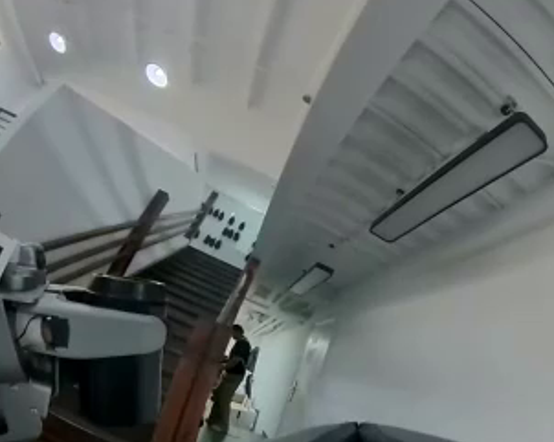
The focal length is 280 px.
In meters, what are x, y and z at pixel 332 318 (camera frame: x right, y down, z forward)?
(0.723, 1.312, 3.575)

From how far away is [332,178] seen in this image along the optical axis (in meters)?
2.097

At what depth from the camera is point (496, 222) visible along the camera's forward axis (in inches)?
57.19

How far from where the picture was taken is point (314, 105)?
1398mm

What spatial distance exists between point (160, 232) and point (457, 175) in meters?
3.723

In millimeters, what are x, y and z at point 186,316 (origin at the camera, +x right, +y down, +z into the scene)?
(-1232, 1186, 3595)

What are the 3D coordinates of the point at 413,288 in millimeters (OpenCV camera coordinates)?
(1101, 531, 2027)

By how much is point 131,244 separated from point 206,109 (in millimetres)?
3802

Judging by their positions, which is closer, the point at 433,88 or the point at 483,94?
the point at 483,94

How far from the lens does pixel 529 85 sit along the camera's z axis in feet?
3.009

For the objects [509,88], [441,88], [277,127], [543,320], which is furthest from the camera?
[277,127]

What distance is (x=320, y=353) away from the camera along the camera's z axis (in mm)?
3350

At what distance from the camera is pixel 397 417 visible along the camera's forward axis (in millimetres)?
1375

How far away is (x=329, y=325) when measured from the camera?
3547 millimetres

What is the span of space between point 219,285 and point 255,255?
4.692ft

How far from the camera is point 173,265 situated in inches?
173.42

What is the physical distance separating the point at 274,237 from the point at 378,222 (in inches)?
52.47

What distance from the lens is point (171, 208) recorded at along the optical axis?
14.149ft

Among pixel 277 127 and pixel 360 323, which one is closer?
pixel 360 323

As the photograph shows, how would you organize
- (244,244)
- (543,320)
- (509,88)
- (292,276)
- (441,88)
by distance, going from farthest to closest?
(244,244), (292,276), (441,88), (509,88), (543,320)

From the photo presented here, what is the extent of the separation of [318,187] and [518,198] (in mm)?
1468

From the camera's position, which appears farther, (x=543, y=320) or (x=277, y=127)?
(x=277, y=127)

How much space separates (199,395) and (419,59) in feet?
5.852
